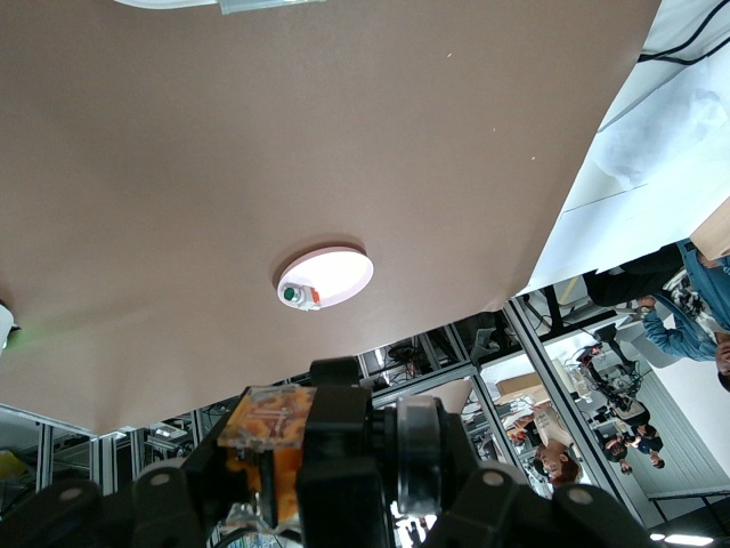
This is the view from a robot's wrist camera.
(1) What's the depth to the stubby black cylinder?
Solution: 12.1 cm
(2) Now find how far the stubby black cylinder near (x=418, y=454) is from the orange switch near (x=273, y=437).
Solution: 4.0 cm
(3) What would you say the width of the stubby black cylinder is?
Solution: 1.2 cm
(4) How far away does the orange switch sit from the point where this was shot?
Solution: 12.2 cm
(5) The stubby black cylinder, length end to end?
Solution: 3.3 cm
